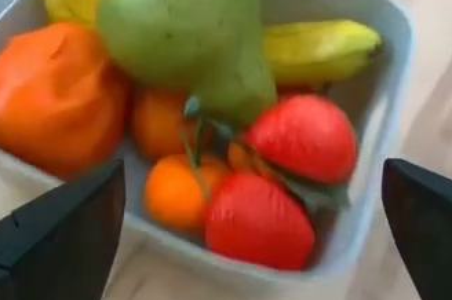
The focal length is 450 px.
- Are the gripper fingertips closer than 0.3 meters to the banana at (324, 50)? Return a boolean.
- True
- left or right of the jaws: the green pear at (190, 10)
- Left.
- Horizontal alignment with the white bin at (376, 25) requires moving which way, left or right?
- Right.
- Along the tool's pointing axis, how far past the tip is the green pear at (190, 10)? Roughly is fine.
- 8 centimeters.
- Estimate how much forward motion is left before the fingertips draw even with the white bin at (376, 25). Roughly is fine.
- 11 centimeters.
